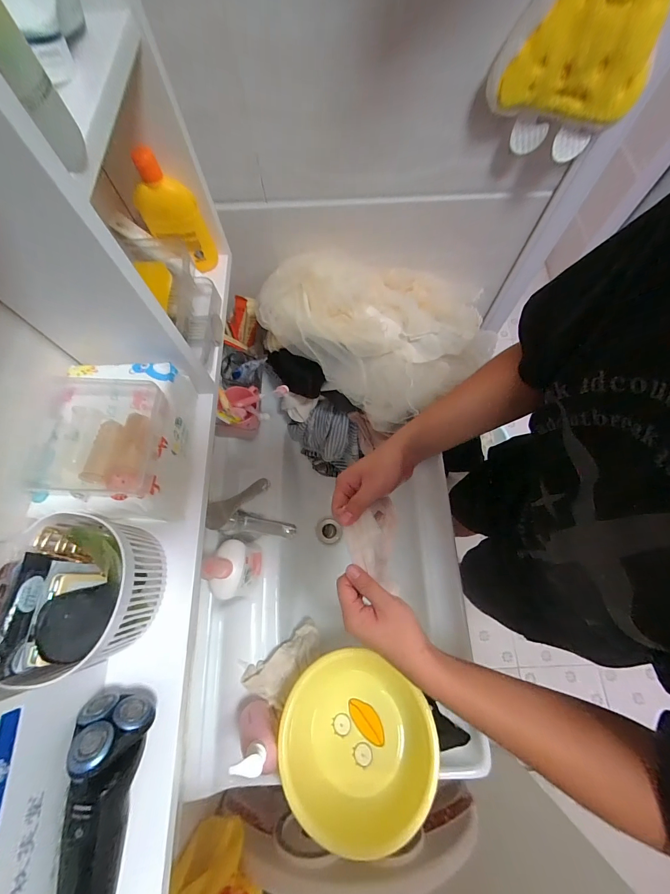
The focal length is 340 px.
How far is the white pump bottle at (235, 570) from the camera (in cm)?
59.5
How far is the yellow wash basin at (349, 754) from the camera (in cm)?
52.1
